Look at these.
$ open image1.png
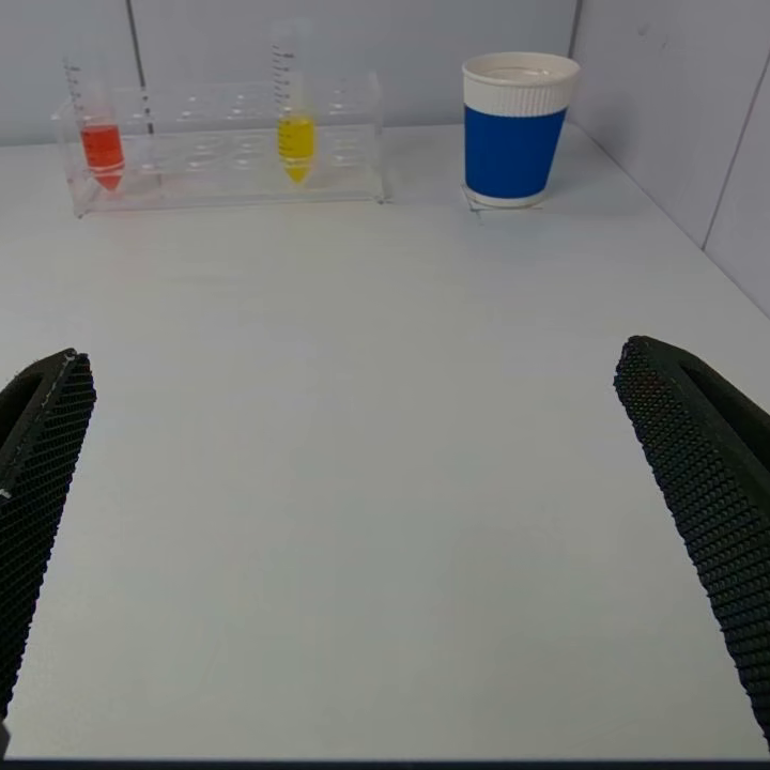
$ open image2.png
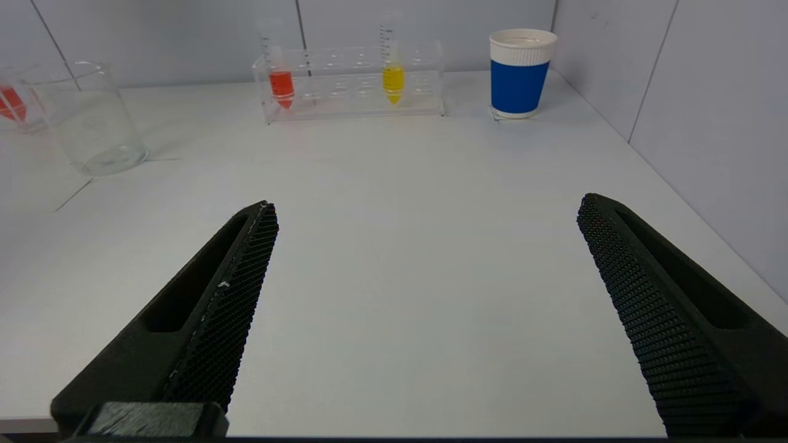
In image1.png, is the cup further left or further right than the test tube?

right

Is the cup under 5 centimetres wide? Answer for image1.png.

no

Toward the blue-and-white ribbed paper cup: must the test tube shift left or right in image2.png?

right

